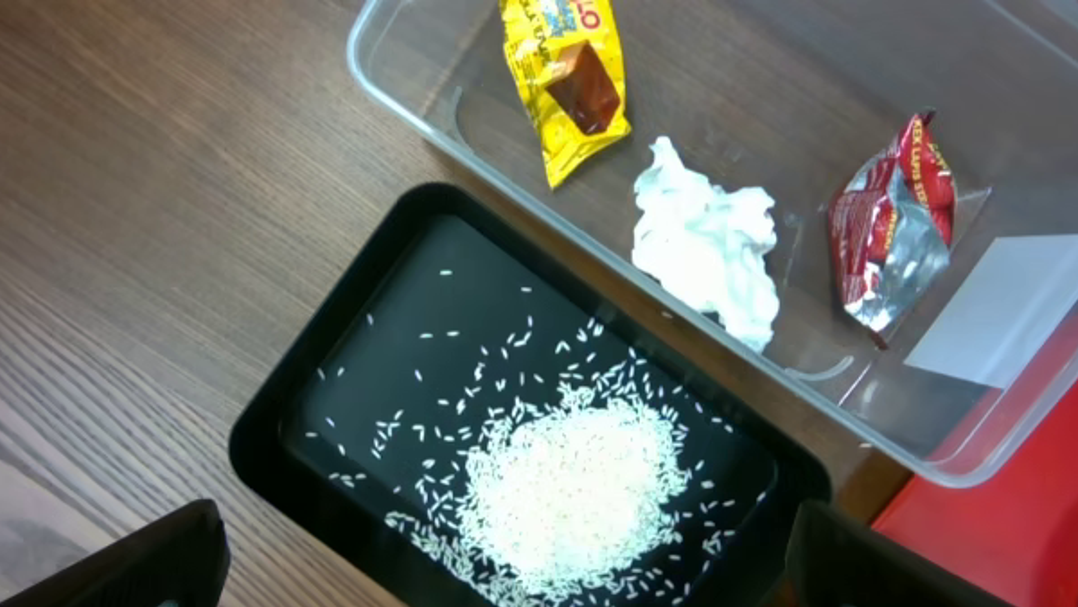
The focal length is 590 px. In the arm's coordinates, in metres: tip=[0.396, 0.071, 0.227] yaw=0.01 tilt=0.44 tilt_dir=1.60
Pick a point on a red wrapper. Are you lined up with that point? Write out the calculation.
Red wrapper: pixel (893, 207)
Spot straight below the gripper: (514, 377)
Error right in the picture ~ 0.181 m
Error up in the picture ~ 0.089 m
Picture right, in the arm's axes = (cos(yaw), sin(yaw)) = (cos(0.01), sin(0.01)) = (1.000, 0.010)
Picture up, in the arm's axes = (-sin(yaw), cos(yaw)) = (-0.010, 1.000)
Move = error right * picture right + error up * picture up = 0.181 * (1.000, 0.010) + 0.089 * (-0.010, 1.000) = (0.180, 0.091) m
Goal = tip + move = (0.396, 0.071) + (0.180, 0.091) = (0.576, 0.162) m
Distance to move = sqrt(0.180**2 + 0.091**2) = 0.202 m
Lined up (within 0.02 m)? 0.202 >= 0.02, so no
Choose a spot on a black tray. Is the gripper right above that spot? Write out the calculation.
Black tray: pixel (342, 383)
Spot straight below the gripper: (514, 377)
Error right in the picture ~ -0.099 m
Error up in the picture ~ -0.005 m
Picture right, in the arm's axes = (cos(yaw), sin(yaw)) = (cos(0.01), sin(0.01)) = (1.000, 0.010)
Picture up, in the arm's axes = (-sin(yaw), cos(yaw)) = (-0.010, 1.000)
Move = error right * picture right + error up * picture up = -0.099 * (1.000, 0.010) + (-0.005) * (-0.010, 1.000) = (-0.099, -0.006) m
Goal = tip + move = (0.396, 0.071) + (-0.099, -0.006) = (0.297, 0.065) m
Distance to move = sqrt((-0.099)**2 + (-0.006)**2) = 0.099 m
Lined up (within 0.02 m)? 0.099 >= 0.02, so no
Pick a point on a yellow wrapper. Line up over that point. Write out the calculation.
Yellow wrapper: pixel (550, 26)
Spot straight below the gripper: (514, 377)
Error right in the picture ~ 0.015 m
Error up in the picture ~ 0.171 m
Picture right, in the arm's axes = (cos(yaw), sin(yaw)) = (cos(0.01), sin(0.01)) = (1.000, 0.010)
Picture up, in the arm's axes = (-sin(yaw), cos(yaw)) = (-0.010, 1.000)
Move = error right * picture right + error up * picture up = 0.015 * (1.000, 0.010) + 0.171 * (-0.010, 1.000) = (0.013, 0.171) m
Goal = tip + move = (0.396, 0.071) + (0.013, 0.171) = (0.409, 0.242) m
Distance to move = sqrt(0.013**2 + 0.171**2) = 0.171 m
Lined up before the move (within 0.02 m)? 0.171 >= 0.02, so no
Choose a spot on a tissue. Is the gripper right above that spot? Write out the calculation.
Tissue: pixel (705, 227)
Spot straight below the gripper: (514, 377)
Error right in the picture ~ 0.096 m
Error up in the picture ~ 0.081 m
Picture right, in the arm's axes = (cos(yaw), sin(yaw)) = (cos(0.01), sin(0.01)) = (1.000, 0.010)
Picture up, in the arm's axes = (-sin(yaw), cos(yaw)) = (-0.010, 1.000)
Move = error right * picture right + error up * picture up = 0.096 * (1.000, 0.010) + 0.081 * (-0.010, 1.000) = (0.095, 0.082) m
Goal = tip + move = (0.396, 0.071) + (0.095, 0.082) = (0.491, 0.153) m
Distance to move = sqrt(0.095**2 + 0.082**2) = 0.125 m
Lined up (within 0.02 m)? 0.125 >= 0.02, so no
